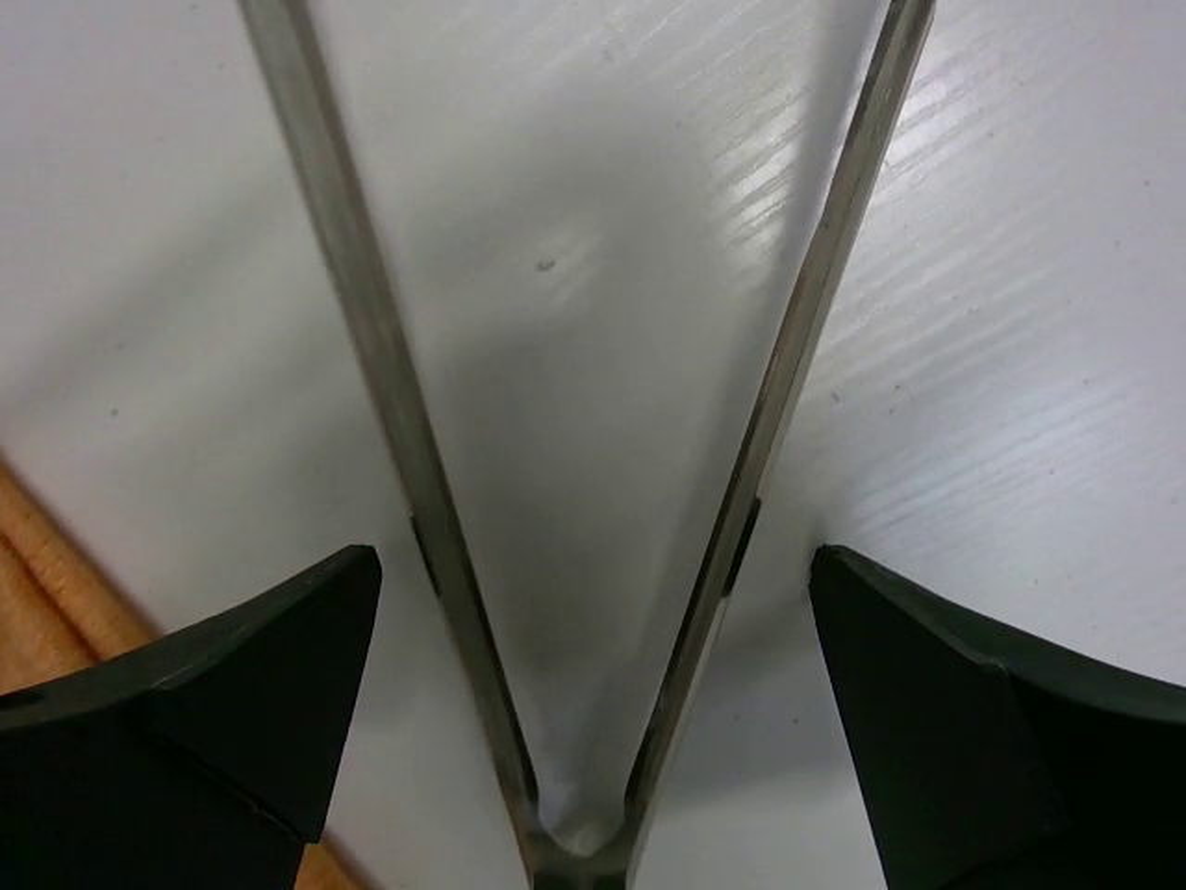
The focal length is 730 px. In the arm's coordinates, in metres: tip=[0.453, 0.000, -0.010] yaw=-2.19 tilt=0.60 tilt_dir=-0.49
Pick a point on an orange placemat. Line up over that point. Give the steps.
Orange placemat: pixel (63, 620)
Where the gripper would land: (594, 553)
Gap right in the picture ≈ -0.113 m
Gap up in the picture ≈ -0.015 m
Picture right, in the arm's axes = (cos(yaw), sin(yaw)) = (cos(-2.19), sin(-2.19)) = (-0.580, -0.814)
Picture up, in the arm's axes = (-sin(yaw), cos(yaw)) = (0.814, -0.580)
Move = gap right × picture right + gap up × picture up = -0.113 × (-0.580, -0.814) + (-0.015) × (0.814, -0.580) = (0.053, 0.101) m
Target = tip + move = (0.453, 0.000) + (0.053, 0.101) = (0.506, 0.101) m
Distance to move = √(0.053² + 0.101²) = 0.114 m
Lined up before the move (within 0.02 m)? 0.114 ≥ 0.02, so no
